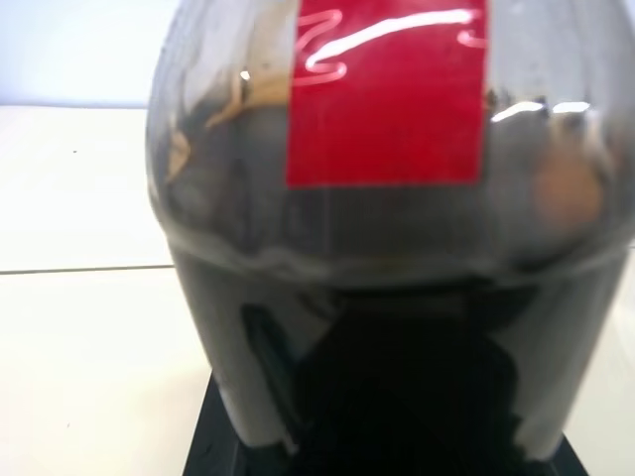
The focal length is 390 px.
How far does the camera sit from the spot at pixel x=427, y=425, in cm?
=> 9.7 centimetres from the camera.
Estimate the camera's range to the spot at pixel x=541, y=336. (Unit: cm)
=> It's roughly 13.8 centimetres from the lens.
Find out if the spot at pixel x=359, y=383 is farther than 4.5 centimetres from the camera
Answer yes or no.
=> Yes
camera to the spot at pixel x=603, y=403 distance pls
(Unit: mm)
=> That's 152 millimetres.
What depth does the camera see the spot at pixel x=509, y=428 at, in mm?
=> Around 97 millimetres.
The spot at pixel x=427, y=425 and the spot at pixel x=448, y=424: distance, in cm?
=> About 0.5 centimetres apart.
